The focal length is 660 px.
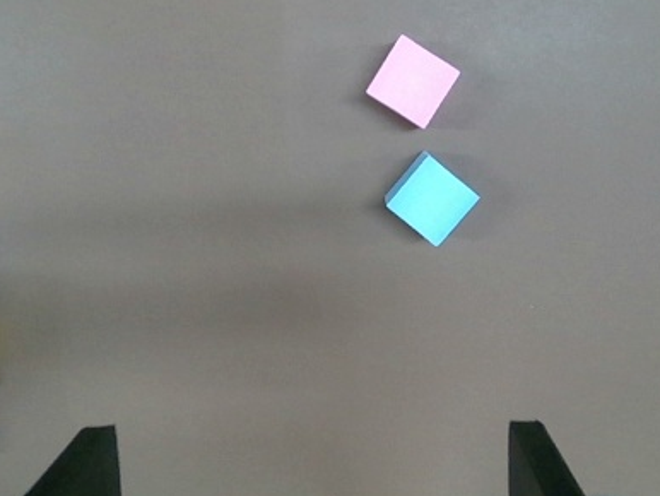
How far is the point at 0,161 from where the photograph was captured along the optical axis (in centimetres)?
67.3

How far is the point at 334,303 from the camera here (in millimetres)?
677

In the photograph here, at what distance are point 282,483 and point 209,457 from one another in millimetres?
83

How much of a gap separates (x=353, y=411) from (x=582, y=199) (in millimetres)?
317

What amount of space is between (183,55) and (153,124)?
0.07 m

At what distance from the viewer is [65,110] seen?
2.150ft

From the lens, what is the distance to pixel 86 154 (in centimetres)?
66.4

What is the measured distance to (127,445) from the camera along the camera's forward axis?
0.73 meters

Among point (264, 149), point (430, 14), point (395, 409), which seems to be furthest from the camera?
point (395, 409)

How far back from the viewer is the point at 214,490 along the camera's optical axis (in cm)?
73.5

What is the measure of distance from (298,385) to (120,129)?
31.6cm

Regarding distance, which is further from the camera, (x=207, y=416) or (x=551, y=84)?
(x=207, y=416)

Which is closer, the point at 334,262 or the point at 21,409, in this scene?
the point at 334,262

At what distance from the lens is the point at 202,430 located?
0.72 m

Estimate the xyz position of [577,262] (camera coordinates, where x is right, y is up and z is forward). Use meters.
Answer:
(0.244, -0.014, 0.648)

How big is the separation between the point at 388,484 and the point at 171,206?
36.9 cm

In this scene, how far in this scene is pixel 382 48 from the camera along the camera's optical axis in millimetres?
616

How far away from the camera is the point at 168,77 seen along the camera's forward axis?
2.099 feet

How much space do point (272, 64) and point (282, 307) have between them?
0.795 ft

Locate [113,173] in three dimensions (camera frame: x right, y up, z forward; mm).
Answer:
(-216, 75, 666)

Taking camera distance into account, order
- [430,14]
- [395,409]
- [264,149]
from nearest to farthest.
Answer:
[430,14], [264,149], [395,409]

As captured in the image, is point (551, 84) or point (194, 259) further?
point (194, 259)

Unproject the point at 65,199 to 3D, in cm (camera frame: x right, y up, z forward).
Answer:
(-26.6, 5.0, 67.6)
